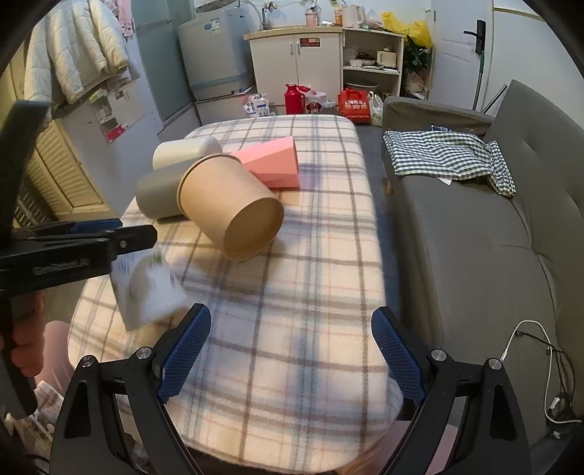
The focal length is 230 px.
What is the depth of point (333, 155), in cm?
33.8
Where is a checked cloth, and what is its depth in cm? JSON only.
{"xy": [288, 386], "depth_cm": 15.5}
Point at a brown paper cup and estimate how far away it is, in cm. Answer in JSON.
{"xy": [232, 206], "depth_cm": 18.0}
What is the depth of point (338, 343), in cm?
17.3
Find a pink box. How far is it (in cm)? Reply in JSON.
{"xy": [272, 160], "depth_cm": 25.6}
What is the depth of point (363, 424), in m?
0.128
